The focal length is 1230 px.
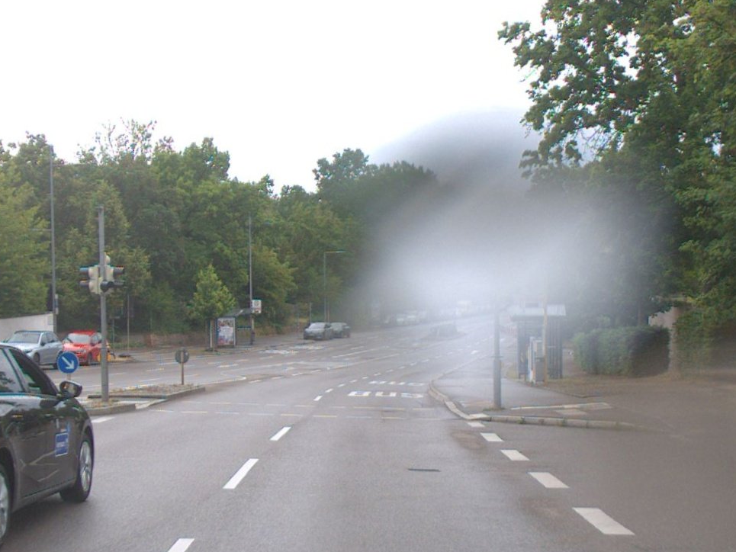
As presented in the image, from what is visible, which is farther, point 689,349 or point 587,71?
point 587,71

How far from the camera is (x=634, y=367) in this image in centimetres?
4400

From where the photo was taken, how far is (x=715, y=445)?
17.9m

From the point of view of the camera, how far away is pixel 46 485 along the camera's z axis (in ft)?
32.2

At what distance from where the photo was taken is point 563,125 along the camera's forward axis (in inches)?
1539

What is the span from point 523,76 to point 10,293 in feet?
123

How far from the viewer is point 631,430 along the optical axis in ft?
67.6

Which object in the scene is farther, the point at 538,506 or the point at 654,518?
the point at 538,506

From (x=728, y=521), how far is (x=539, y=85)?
29591mm

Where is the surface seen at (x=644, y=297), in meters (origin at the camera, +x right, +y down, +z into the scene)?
(12.00, 0.90, 53.69)

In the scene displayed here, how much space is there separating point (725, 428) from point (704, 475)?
702 centimetres

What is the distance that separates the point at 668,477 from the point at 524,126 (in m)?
25.5

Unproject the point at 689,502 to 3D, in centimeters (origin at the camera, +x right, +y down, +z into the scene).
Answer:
(306, 205, 1172)

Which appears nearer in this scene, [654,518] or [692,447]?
[654,518]

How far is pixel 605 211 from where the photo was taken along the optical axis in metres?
37.7

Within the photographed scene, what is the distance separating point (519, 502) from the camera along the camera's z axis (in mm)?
11604

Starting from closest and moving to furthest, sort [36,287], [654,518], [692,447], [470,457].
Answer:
[654,518]
[470,457]
[692,447]
[36,287]

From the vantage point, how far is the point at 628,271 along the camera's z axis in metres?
43.6

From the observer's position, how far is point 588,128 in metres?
39.0

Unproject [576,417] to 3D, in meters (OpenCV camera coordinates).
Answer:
(3.73, 2.41, 21.97)

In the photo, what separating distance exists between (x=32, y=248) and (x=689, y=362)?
4031 cm

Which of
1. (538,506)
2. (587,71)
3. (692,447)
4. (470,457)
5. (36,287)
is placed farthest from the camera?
(36,287)

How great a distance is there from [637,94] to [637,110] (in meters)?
1.13
